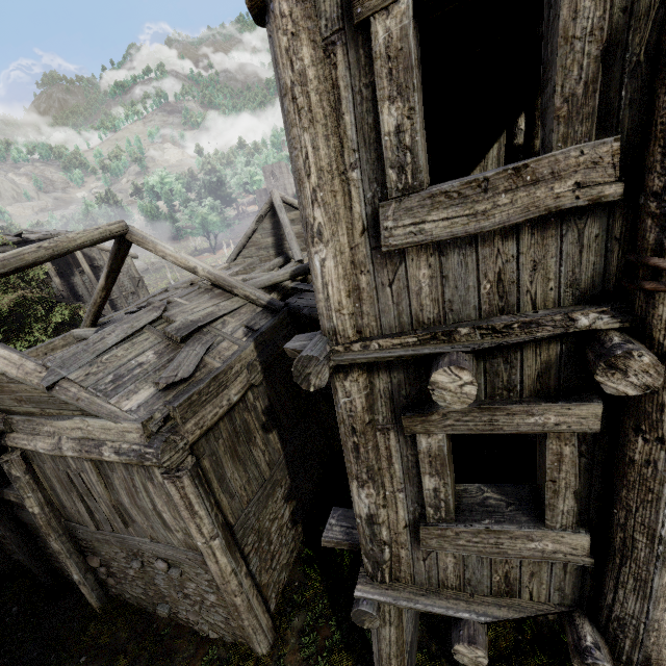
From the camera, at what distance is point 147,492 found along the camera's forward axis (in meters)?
5.96

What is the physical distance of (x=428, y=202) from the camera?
2.12m

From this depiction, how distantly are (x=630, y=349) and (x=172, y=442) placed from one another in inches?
233

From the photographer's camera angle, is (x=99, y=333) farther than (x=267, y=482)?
No

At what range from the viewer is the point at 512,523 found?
9.45ft

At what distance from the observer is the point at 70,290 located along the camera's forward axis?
26266 mm

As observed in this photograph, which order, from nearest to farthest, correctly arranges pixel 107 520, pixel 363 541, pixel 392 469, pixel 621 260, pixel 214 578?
pixel 621 260 < pixel 392 469 < pixel 363 541 < pixel 214 578 < pixel 107 520

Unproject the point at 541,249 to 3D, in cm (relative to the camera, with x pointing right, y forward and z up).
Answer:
(132, 211, 53)

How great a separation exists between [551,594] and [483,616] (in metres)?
0.65

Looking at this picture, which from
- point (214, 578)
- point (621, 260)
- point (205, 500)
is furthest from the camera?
point (214, 578)

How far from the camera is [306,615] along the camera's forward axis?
7.34 metres

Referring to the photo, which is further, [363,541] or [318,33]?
[363,541]

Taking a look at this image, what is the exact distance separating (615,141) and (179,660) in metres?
10.9

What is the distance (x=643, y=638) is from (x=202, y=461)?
19.7 ft

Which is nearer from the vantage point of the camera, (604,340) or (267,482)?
(604,340)

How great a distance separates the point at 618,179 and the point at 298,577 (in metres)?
9.56

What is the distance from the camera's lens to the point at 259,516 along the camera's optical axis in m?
7.39

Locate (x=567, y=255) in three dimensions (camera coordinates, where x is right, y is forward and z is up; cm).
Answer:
(147, 208, 48)

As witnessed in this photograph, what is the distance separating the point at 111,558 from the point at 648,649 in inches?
381

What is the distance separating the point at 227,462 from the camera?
265 inches

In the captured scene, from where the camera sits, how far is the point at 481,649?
294 centimetres

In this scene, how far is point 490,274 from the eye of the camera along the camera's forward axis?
7.38 feet

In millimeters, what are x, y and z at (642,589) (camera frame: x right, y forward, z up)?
(2266, 2438, -1878)
